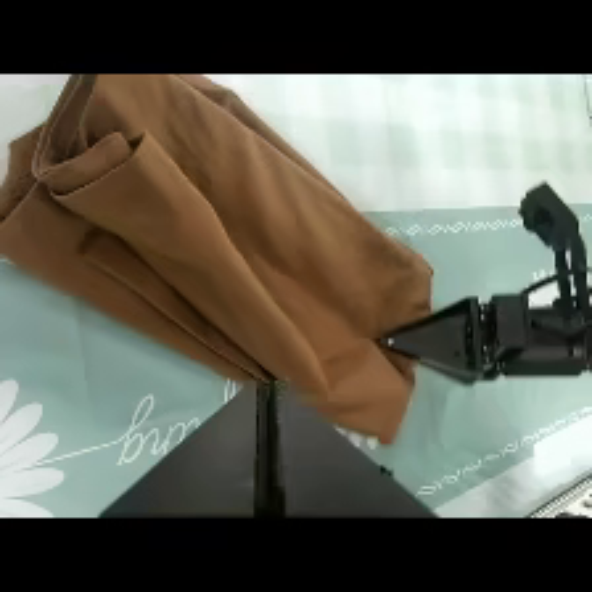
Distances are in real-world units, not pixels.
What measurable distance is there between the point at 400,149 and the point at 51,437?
0.383m

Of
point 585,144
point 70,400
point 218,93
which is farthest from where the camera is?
point 585,144

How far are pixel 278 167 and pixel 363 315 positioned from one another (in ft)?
0.459

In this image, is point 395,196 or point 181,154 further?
point 395,196

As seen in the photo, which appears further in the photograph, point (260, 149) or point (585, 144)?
point (585, 144)

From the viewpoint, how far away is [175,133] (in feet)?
1.317

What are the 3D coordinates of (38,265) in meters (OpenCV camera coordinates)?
(-0.131, -0.022, 0.350)

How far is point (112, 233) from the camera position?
372 mm

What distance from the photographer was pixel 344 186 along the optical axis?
0.514 m

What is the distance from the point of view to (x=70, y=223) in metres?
0.359

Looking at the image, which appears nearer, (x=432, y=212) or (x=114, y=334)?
(x=114, y=334)

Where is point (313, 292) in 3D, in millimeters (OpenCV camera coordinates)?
(28, -11, 480)

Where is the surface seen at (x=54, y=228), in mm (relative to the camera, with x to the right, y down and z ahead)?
(-124, -43, 354)

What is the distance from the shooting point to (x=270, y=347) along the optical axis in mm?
420

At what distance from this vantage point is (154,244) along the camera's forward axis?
367 mm

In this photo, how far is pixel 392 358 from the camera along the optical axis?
52.7cm

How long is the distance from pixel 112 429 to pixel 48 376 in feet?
0.159

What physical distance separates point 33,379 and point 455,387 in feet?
1.244

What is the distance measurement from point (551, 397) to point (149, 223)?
51.3cm

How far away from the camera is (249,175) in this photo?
431 millimetres

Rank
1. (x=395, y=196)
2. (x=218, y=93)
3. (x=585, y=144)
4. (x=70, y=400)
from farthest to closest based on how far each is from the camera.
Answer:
(x=585, y=144) > (x=395, y=196) > (x=218, y=93) > (x=70, y=400)

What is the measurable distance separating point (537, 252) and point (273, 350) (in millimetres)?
409

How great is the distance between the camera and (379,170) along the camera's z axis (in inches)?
21.36
